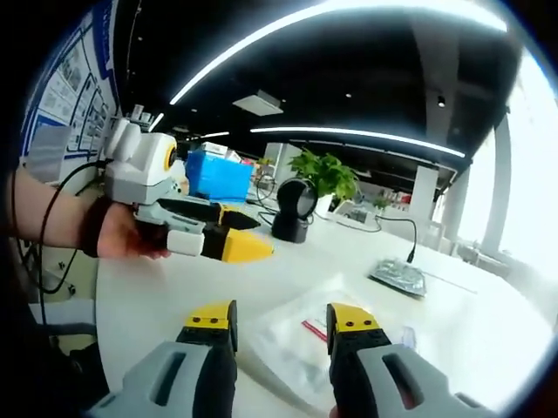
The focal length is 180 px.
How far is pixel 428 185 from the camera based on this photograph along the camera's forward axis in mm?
4172

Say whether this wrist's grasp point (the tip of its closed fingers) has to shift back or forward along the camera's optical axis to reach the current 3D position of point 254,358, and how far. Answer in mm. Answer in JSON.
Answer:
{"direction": "back", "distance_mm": 27}

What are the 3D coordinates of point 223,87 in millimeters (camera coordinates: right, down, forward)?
(-1493, -2855, 3214)

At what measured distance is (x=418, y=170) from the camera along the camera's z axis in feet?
14.152

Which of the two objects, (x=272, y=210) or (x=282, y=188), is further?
(x=272, y=210)

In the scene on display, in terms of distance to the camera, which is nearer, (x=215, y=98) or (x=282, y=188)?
(x=282, y=188)

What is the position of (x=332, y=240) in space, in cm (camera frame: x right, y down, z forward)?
(11.5, 7.1, 49.5)

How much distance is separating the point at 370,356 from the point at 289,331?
0.101 m

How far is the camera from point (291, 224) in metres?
0.392

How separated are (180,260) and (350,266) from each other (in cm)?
29.1

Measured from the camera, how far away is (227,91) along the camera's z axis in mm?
3343

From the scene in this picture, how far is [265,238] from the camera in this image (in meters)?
0.381

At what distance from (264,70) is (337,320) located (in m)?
3.602

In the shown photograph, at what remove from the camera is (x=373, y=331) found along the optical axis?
2.69 inches

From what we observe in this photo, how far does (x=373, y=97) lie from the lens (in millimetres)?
2453

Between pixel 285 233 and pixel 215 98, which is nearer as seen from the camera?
pixel 285 233

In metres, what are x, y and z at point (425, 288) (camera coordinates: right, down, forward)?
(0.261, 0.143, 0.268)

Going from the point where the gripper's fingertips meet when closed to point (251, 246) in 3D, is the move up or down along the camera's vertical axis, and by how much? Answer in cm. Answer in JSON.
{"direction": "up", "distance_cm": 2.6}

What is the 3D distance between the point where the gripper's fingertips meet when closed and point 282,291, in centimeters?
8.8

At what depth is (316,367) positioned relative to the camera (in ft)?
0.330

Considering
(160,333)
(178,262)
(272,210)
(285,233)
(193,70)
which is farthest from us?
(193,70)

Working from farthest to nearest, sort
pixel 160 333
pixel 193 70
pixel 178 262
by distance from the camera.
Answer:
pixel 193 70 → pixel 178 262 → pixel 160 333

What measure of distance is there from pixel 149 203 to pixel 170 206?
4.3cm

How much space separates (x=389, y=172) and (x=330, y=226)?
17.671ft

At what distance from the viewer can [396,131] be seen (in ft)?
10.529

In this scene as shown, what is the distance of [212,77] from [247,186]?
3778 millimetres

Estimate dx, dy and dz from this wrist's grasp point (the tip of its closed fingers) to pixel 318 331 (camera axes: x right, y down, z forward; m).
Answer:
(0.014, 0.050, 0.015)
